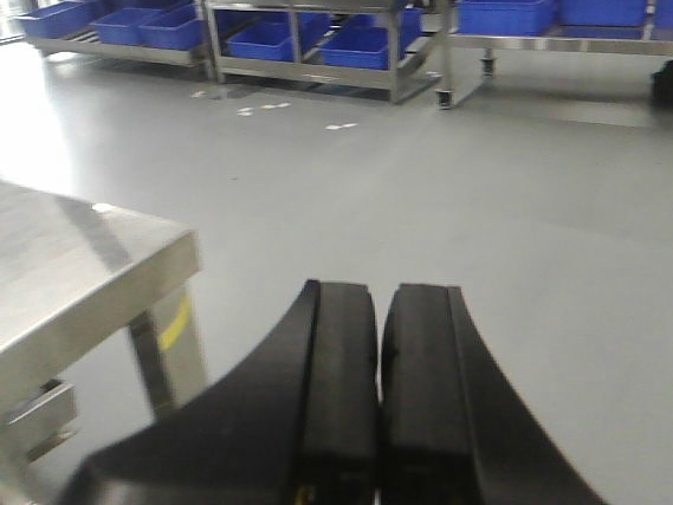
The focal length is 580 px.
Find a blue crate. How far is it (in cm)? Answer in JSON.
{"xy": [500, 11], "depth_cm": 276.2}
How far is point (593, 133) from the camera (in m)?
2.573
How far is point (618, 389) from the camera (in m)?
1.279
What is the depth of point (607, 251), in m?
1.755
